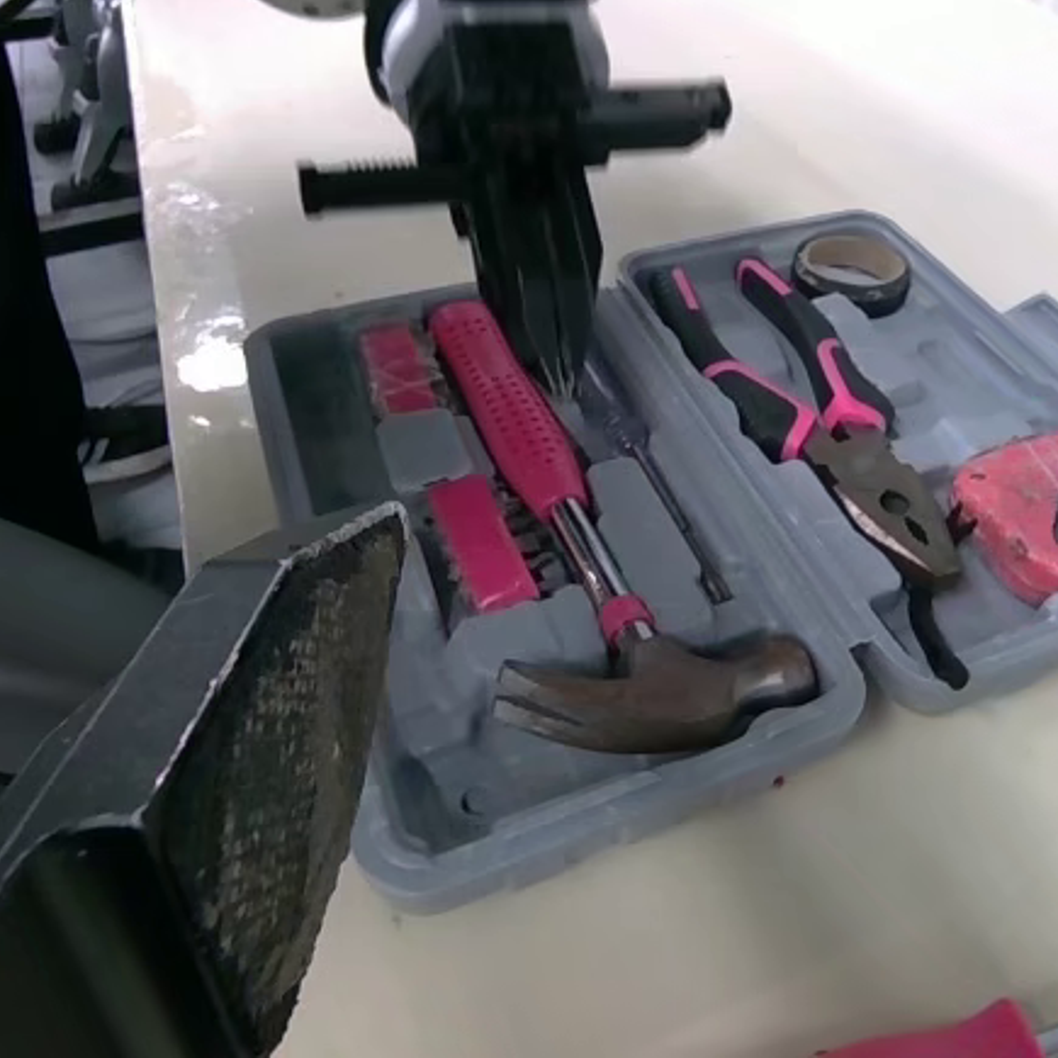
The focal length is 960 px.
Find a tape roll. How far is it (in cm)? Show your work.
Position in the image: (847, 266)
Endpoints: (800, 249), (909, 290)
Span in pixels = sqrt((909 - 800)^2 + (290 - 249)^2) = 116 px
True span ≈ 4.3 cm
Distance = focal length * true span / span in pixels = 960 * 4.3 / 116 = 35.6 cm
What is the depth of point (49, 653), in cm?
37.0
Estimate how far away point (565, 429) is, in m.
0.294
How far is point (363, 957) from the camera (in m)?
0.191
